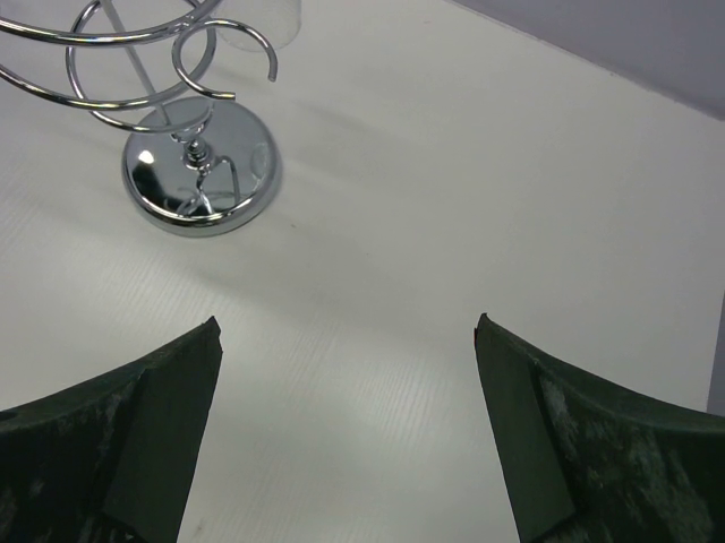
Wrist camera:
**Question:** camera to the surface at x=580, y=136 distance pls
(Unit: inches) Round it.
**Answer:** 20 inches

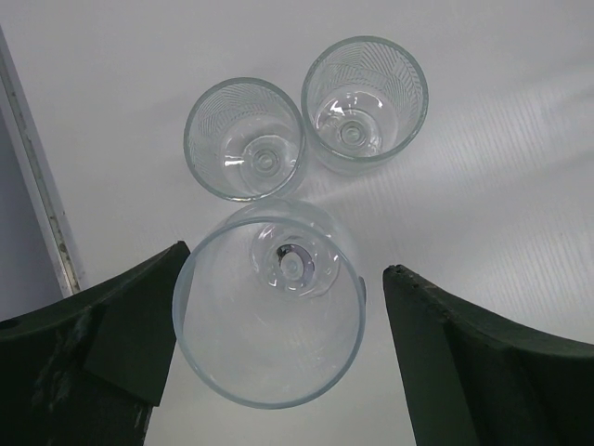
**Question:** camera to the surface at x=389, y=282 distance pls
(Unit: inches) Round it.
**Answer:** 6 inches

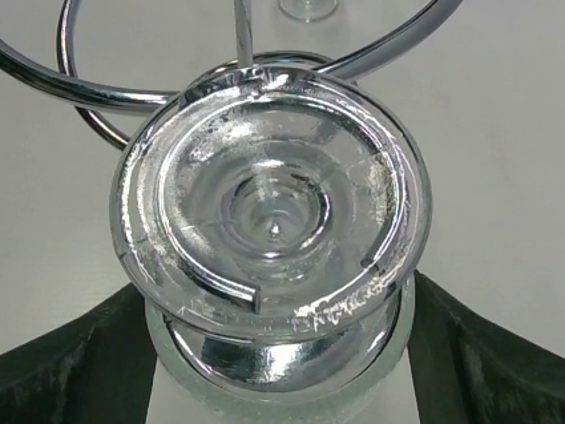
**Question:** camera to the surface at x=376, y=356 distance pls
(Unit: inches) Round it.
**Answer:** 5 inches

